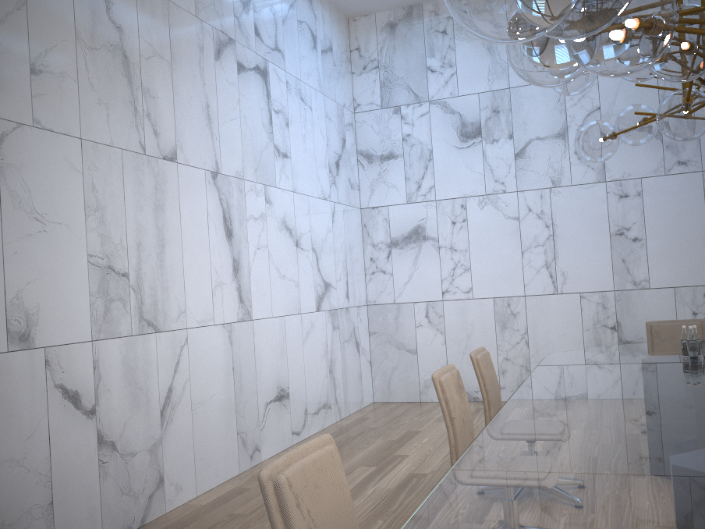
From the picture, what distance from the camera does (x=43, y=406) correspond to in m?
3.85

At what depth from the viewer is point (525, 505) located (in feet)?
6.21

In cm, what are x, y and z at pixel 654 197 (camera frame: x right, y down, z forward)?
(338, -75, 771)

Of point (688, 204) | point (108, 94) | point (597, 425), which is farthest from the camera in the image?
point (688, 204)

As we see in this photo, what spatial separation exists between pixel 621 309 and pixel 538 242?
1197 mm

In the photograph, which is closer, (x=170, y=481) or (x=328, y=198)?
(x=170, y=481)

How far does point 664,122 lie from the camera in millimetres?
3648

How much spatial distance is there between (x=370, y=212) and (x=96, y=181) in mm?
4893

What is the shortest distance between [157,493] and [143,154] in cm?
234

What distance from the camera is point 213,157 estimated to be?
5.71m

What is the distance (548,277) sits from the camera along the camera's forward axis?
8115 mm

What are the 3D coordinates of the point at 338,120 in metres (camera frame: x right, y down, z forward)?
(-0.17, -1.76, 8.47)

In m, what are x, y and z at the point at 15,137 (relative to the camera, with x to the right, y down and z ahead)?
(-1.85, -0.70, 3.82)

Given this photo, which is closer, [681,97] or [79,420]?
[681,97]

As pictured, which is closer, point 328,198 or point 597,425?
point 597,425

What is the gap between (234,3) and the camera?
6240mm

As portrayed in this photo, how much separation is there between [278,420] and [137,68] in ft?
10.9

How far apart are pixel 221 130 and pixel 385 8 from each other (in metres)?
3.93

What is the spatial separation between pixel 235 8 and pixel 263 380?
11.0 feet

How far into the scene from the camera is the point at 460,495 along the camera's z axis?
2.02m

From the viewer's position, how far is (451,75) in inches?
337

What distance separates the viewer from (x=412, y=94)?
28.6ft

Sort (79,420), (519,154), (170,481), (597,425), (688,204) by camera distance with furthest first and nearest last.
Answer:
(519,154) → (688,204) → (170,481) → (79,420) → (597,425)
